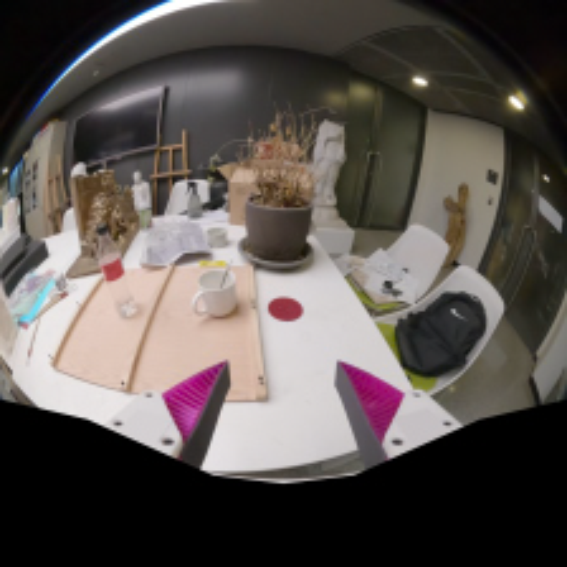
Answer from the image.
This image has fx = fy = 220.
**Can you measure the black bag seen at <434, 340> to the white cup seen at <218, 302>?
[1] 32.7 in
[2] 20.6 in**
[1]

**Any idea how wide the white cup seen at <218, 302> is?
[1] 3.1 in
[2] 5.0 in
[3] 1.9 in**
[1]

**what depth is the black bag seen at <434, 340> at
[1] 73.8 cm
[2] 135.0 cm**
[1]

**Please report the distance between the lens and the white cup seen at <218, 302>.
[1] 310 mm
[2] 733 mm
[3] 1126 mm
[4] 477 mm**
[4]

